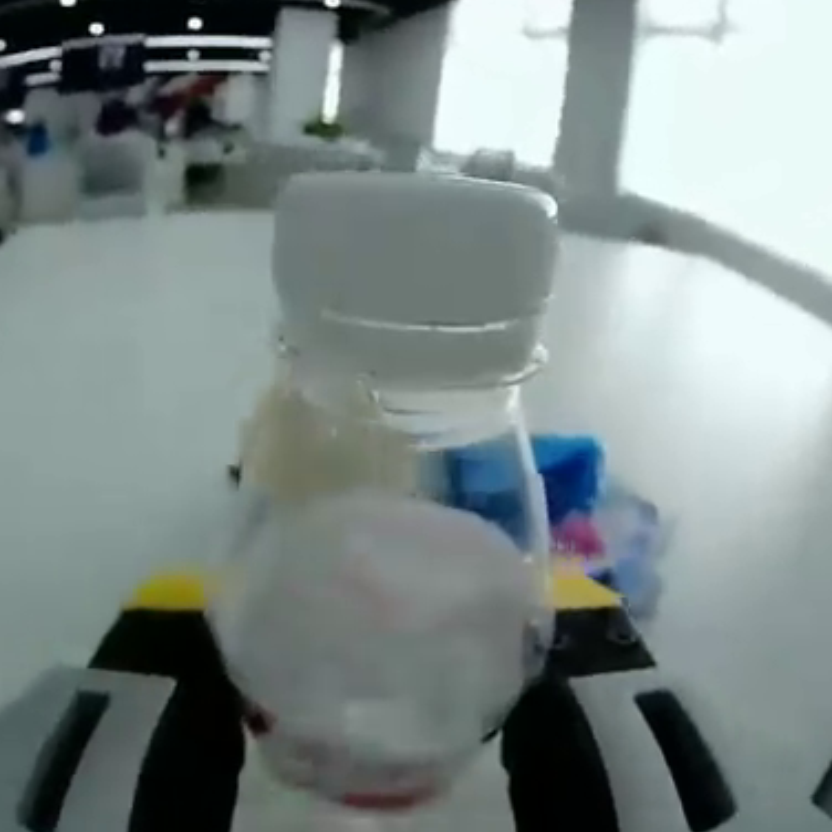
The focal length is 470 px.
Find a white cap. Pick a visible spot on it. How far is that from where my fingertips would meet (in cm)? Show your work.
Where the fingertips would meet: at (353, 553), depth ≈ 12.4 cm
White cap: at (412, 275), depth ≈ 5.7 cm
Forward = object depth - fingertip depth = 5.7 - 12.4 = -6.7 cm
Right of the fingertips ≈ 0.9 cm
Down from the fingertips ≈ -6.2 cm
Total distance = sqrt(forward^2 + right^2 + down^2) = sqrt((-6.7)^2 + 0.9^2 + (-6.2)^2) = 9.2 cm
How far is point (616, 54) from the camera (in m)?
2.15
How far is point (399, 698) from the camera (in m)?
0.06
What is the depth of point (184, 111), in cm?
469.2
